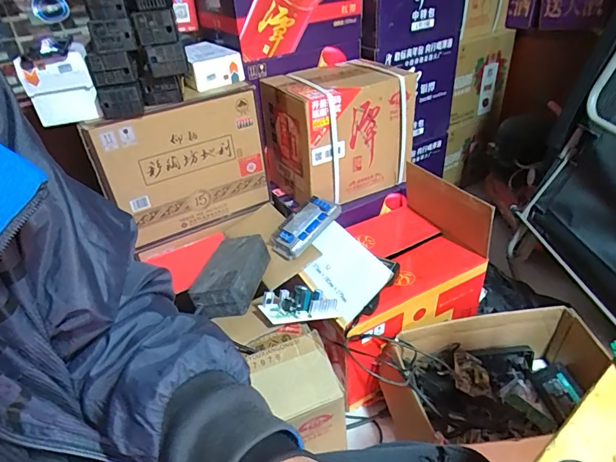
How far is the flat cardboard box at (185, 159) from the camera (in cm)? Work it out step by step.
Edge pixels: (100, 188), (262, 147)
Physical size: about 39.9 cm
Apparent size = sqrt((262 - 100)^2 + (188 - 147)^2) = 167 px
Focal length: about 410 px
Distance from the camera = focal length * physical size / apparent size = 410 * 39.9 / 167 = 98.0 cm
